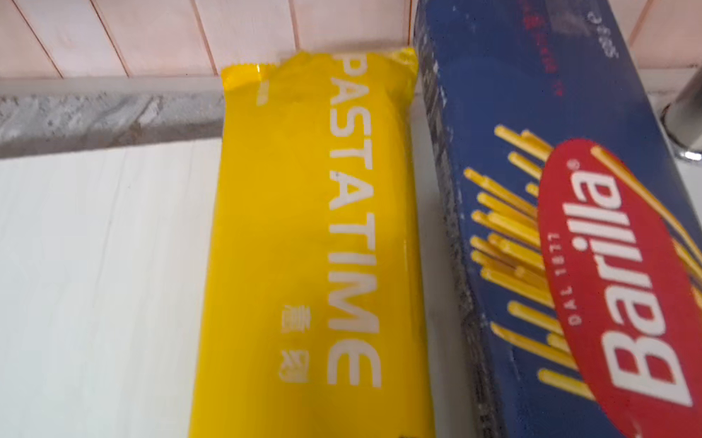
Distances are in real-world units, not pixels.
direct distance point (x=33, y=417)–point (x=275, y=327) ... 106 millimeters
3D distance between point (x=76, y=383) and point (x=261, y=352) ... 86 millimeters
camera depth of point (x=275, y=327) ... 145 millimeters
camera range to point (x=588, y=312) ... 137 millimeters
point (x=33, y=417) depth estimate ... 166 millimeters
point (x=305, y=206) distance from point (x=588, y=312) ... 88 millimeters
